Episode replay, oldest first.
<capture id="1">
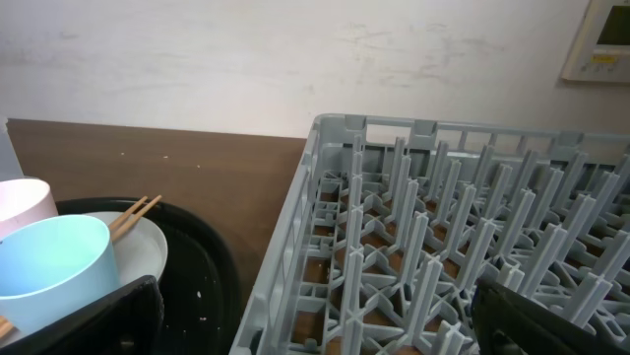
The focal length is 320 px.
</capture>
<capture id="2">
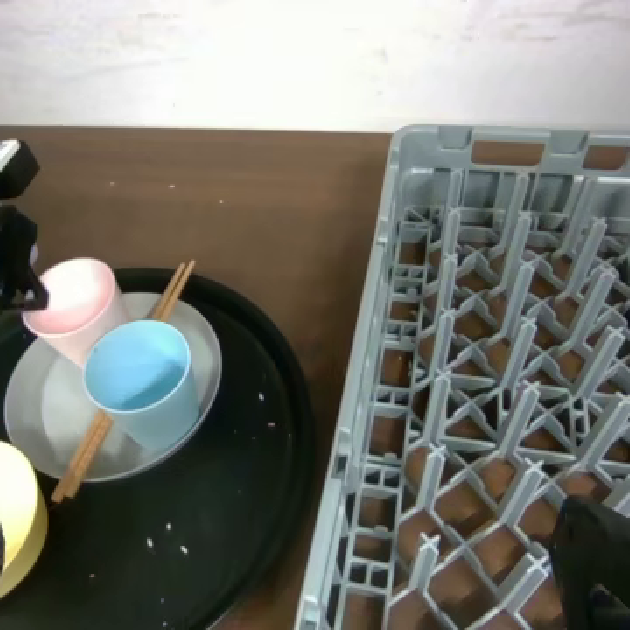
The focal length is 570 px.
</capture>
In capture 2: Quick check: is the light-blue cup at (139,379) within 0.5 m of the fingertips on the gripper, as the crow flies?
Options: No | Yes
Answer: Yes
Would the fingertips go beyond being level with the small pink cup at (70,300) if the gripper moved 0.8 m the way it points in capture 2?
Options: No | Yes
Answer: Yes
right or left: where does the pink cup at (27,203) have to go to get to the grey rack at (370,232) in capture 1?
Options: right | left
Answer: right
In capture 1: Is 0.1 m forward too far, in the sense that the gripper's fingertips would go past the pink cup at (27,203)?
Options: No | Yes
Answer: No
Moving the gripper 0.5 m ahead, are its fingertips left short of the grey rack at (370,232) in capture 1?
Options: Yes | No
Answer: No
